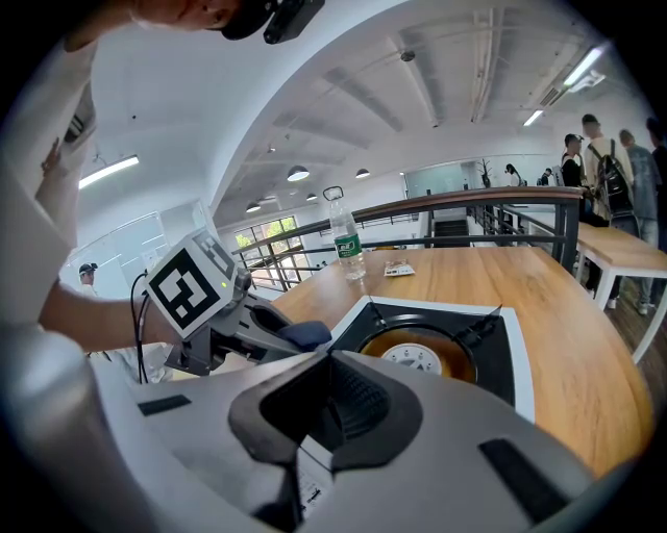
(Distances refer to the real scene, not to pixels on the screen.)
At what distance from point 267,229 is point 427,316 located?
6.386 metres

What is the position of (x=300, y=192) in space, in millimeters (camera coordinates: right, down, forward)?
(-1320, -3186, 5835)

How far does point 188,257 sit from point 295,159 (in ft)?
17.047

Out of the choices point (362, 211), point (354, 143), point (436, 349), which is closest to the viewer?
point (436, 349)

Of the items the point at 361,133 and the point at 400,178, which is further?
the point at 400,178

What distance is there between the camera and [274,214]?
5.521 metres

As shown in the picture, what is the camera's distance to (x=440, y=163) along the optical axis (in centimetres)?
375.1

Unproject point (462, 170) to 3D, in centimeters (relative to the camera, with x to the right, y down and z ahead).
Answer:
(401.7, -317.4, 359.4)

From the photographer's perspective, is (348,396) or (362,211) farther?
(362,211)

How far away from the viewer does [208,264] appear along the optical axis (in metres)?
0.109

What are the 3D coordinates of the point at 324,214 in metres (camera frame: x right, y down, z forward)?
(-0.397, -2.492, 6.685)

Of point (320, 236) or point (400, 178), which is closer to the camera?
point (400, 178)

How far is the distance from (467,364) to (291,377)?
0.556 feet

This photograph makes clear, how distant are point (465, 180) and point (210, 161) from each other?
259.17 inches

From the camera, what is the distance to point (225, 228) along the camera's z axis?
461.6 centimetres

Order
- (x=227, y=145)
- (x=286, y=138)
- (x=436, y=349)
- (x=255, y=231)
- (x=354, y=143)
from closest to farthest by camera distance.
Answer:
(x=436, y=349), (x=227, y=145), (x=286, y=138), (x=354, y=143), (x=255, y=231)

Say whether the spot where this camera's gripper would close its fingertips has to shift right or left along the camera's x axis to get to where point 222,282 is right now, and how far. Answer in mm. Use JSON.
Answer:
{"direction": "left", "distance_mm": 85}

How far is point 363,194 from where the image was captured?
217.67 inches

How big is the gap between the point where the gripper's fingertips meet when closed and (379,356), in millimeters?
103

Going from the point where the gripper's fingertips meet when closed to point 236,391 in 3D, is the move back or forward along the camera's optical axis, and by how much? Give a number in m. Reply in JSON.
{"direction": "back", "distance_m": 0.059}

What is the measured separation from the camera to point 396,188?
16.007 feet

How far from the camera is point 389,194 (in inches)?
199.64

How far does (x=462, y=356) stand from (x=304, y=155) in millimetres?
5289

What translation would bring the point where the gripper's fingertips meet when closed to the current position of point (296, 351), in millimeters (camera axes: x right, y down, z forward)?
(-36, 40, 62)

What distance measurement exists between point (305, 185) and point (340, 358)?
683.8 cm

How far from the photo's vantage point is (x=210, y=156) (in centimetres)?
192.4

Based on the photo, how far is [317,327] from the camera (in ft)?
0.614
